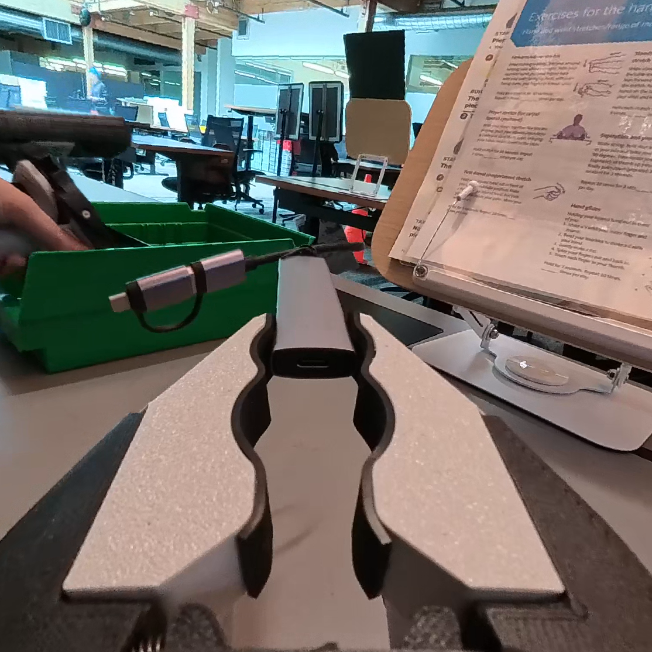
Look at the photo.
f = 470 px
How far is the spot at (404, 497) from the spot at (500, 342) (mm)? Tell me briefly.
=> Straight line: 548 mm.
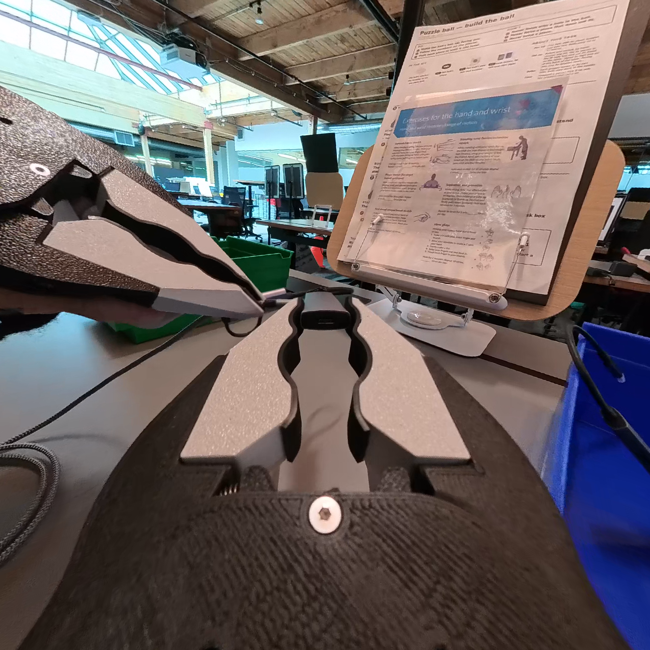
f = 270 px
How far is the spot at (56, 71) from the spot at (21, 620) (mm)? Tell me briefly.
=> Straight line: 7540 mm.
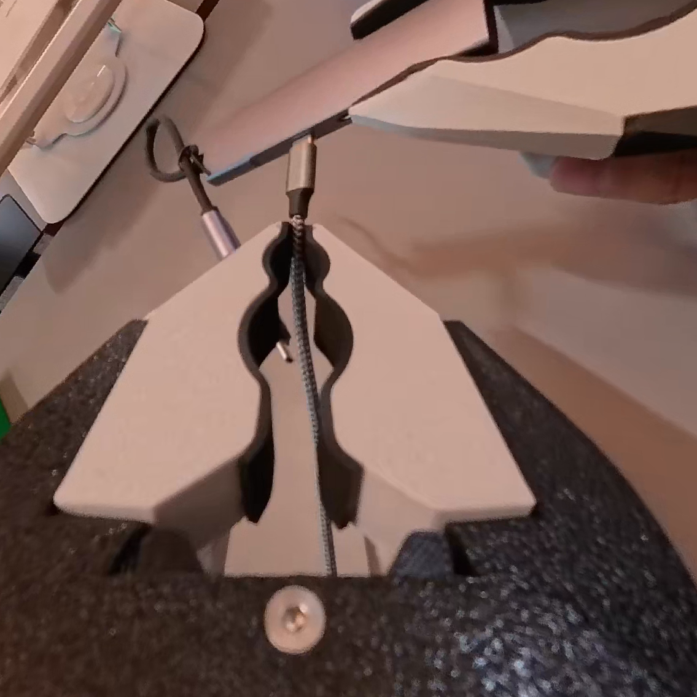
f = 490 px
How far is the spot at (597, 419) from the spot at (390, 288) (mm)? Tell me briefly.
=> Straight line: 153 mm.
